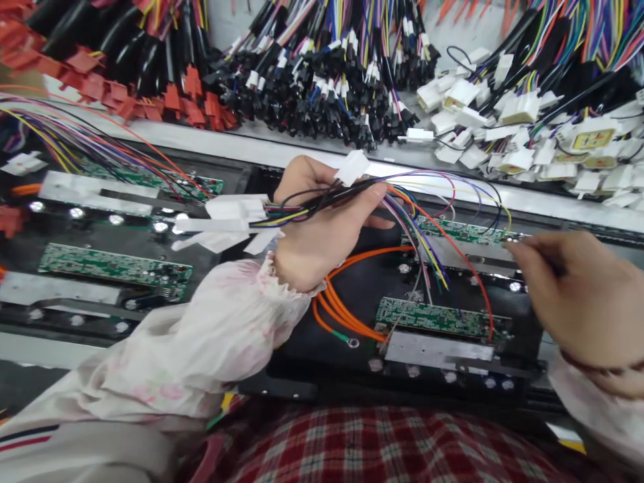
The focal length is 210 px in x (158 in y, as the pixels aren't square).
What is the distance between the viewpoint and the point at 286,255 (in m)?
0.154

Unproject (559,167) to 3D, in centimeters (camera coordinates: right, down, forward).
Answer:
(25.3, -10.7, 16.9)

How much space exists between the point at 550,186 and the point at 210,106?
451 millimetres

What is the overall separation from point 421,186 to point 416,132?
7.8cm

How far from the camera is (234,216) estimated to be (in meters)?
0.127

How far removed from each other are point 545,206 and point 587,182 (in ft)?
0.154

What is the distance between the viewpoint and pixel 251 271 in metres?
0.173

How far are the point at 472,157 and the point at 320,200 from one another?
0.747 ft

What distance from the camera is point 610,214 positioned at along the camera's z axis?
0.180m

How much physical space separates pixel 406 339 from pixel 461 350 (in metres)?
0.059

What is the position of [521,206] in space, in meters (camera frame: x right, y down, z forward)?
(0.240, -0.058, 0.203)

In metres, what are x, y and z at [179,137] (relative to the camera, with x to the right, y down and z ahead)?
(-0.160, -0.163, 0.297)

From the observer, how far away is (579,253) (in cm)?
10.0

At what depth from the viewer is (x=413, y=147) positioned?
265mm

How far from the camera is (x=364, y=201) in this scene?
156 millimetres

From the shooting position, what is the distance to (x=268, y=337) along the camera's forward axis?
15.5cm

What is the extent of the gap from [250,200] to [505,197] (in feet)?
0.901

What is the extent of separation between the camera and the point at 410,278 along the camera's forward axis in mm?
230
